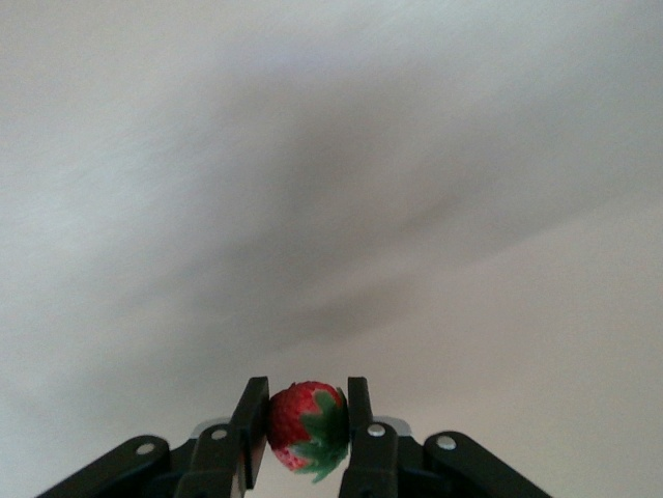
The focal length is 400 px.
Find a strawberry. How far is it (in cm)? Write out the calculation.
Location: (307, 420)
Edge pixels: (308, 382), (308, 472)
Size in pixels = 472 − 382 = 90 px
Actual size ≈ 3.0 cm
Depth = focal length × actual size / size in pixels = 400 × 3.0 / 90 = 13.3 cm
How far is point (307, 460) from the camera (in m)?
0.13
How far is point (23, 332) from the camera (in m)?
0.28
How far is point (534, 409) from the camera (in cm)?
27.1
